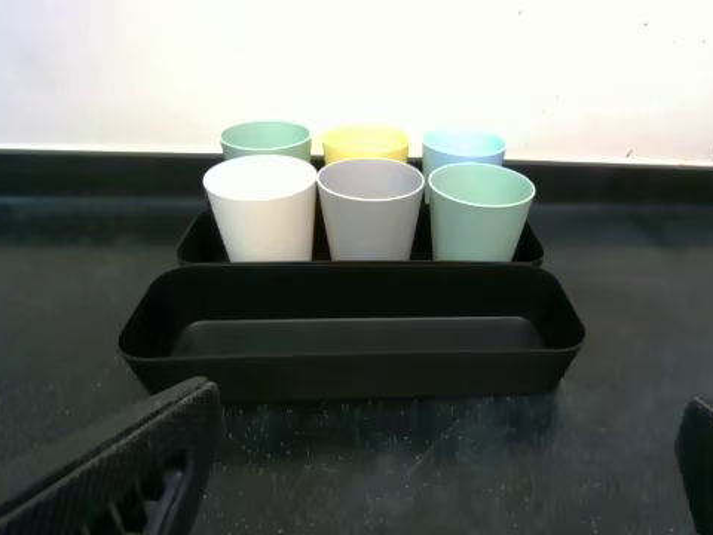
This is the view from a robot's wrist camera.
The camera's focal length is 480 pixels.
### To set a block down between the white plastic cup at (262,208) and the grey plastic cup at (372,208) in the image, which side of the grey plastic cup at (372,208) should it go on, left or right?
left

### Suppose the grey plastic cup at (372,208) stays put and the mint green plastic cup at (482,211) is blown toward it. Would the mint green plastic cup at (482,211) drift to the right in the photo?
no

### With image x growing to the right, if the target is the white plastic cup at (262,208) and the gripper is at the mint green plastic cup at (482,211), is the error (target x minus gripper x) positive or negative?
negative

